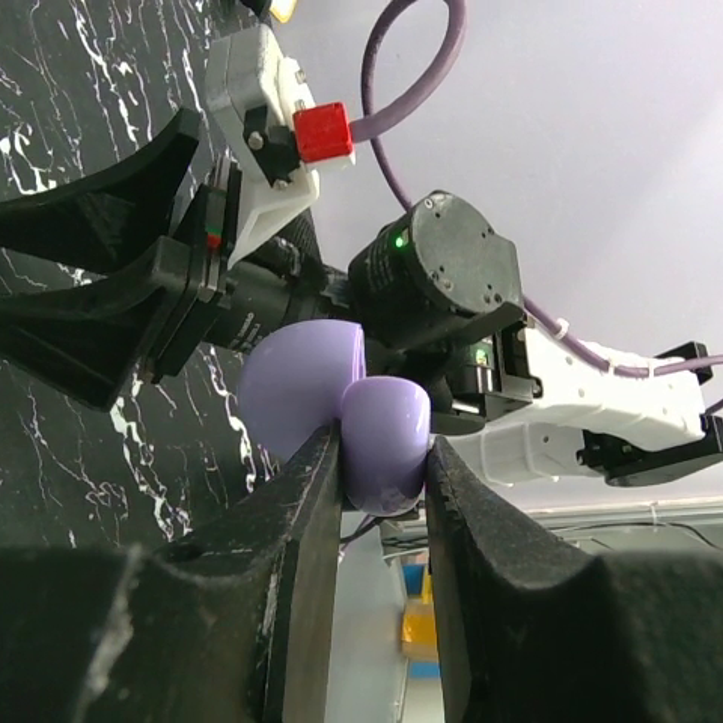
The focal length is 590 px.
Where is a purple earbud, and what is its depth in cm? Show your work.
Position in the image: (386, 410)
Opposite edges: (386, 377), (386, 515)
Span in the image = 515 − 377 = 138 px
Physical span ≈ 3.2 cm
Distance from the camera = focal length × physical span ÷ span in the image = 590 × 3.2 ÷ 138 = 13.7 cm
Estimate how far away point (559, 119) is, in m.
0.78
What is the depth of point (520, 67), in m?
0.77
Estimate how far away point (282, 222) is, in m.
0.23
